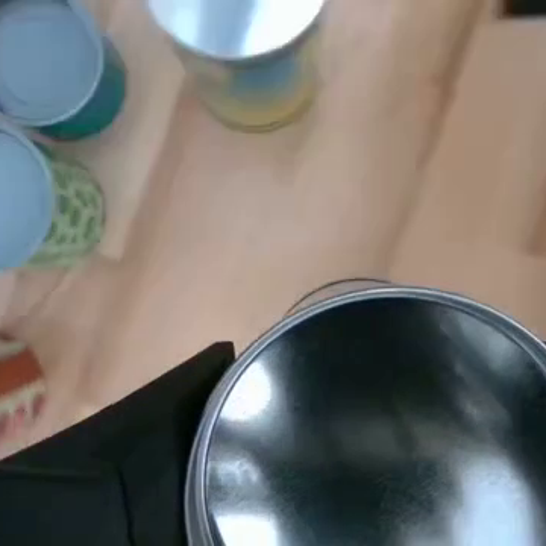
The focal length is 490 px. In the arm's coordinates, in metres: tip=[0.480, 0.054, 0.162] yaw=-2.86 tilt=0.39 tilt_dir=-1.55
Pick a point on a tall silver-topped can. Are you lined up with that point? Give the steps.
Tall silver-topped can: pixel (398, 417)
Where the gripper would land: (383, 360)
Error right in the image ≈ -0.001 m
Error up in the image ≈ -0.008 m
Image right, in the arm's axes = (cos(yaw), sin(yaw)) = (cos(-2.86), sin(-2.86)) = (-0.961, -0.278)
Image up, in the arm's axes = (-sin(yaw), cos(yaw)) = (0.278, -0.961)
Move = error right × image right + error up × image up = -0.001 × (-0.961, -0.278) + (-0.008) × (0.278, -0.961) = (-0.001, 0.008) m
Target = tip + move = (0.480, 0.054) + (-0.001, 0.008) = (0.479, 0.062) m
Length of the move = √((-0.001)² + 0.008²) = 0.008 m
Lined up (within 0.02 m)? 0.008 < 0.02, so yes
